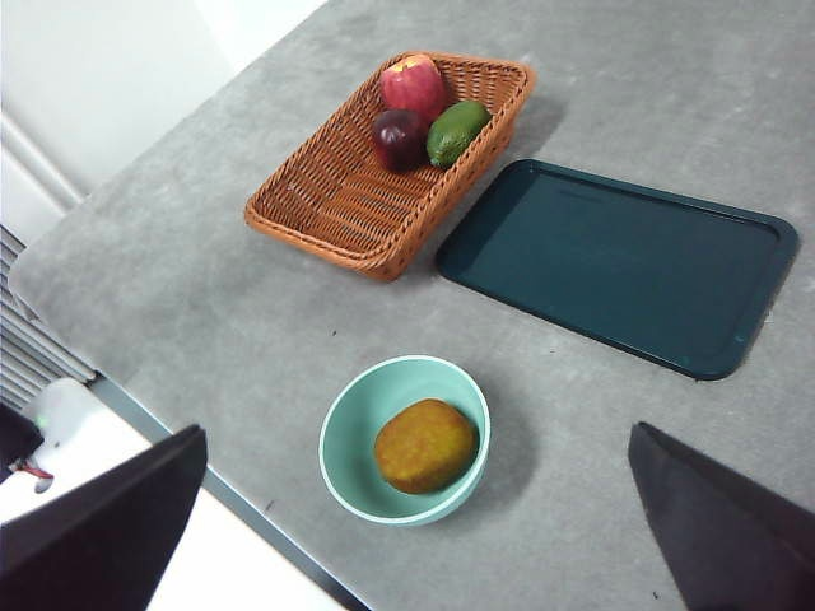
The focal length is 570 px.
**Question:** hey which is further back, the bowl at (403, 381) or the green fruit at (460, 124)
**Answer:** The green fruit.

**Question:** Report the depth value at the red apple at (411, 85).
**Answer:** About 0.602 m.

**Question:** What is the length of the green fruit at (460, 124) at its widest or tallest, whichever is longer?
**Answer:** About 0.073 m.

